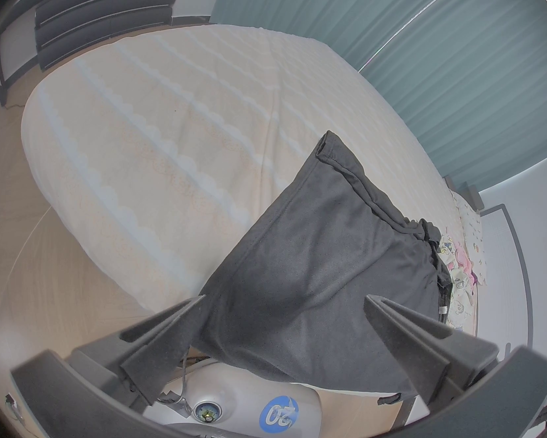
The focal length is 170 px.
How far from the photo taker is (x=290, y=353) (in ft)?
0.44

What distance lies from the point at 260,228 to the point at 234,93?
0.22 m

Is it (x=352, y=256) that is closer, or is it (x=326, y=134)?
(x=352, y=256)

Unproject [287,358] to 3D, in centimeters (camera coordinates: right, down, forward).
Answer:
(1.2, 13.0, 13.2)

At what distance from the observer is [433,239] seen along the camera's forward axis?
0.34m

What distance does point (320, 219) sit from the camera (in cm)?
20.0

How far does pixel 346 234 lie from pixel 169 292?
0.678ft

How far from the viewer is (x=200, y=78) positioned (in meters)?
0.21

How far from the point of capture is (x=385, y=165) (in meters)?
0.38

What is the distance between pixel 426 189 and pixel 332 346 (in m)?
0.73

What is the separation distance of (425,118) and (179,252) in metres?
1.82

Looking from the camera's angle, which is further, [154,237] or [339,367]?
[339,367]

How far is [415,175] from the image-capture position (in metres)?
0.52

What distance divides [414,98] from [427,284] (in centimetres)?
151.0

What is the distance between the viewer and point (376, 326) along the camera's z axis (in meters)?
0.07

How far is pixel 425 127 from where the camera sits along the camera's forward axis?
3.375 ft

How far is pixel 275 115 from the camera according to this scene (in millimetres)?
237

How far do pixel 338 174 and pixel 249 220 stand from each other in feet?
0.54

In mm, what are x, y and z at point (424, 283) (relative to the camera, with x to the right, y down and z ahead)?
(350, 153, 297)

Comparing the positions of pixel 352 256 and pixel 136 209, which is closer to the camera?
pixel 136 209

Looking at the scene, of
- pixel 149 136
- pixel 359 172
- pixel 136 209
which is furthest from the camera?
pixel 359 172

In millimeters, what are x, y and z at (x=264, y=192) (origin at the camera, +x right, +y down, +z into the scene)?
(-10, -29, 187)

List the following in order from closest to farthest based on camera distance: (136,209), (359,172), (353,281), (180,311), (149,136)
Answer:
(180,311) < (136,209) < (149,136) < (353,281) < (359,172)
